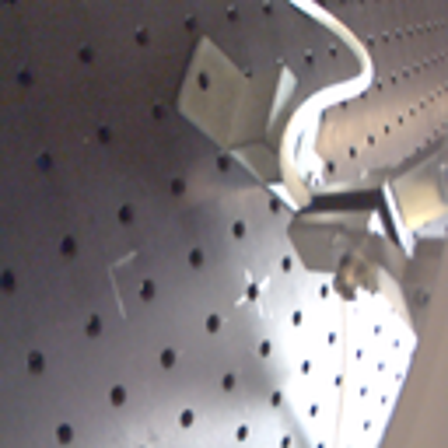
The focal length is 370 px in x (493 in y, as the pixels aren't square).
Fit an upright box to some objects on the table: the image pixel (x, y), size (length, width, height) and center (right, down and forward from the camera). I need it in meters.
- silver metal bracket: [246, 117]; [0.066, 0.029, 0.029]; [0.016, -0.035, 0.158] m

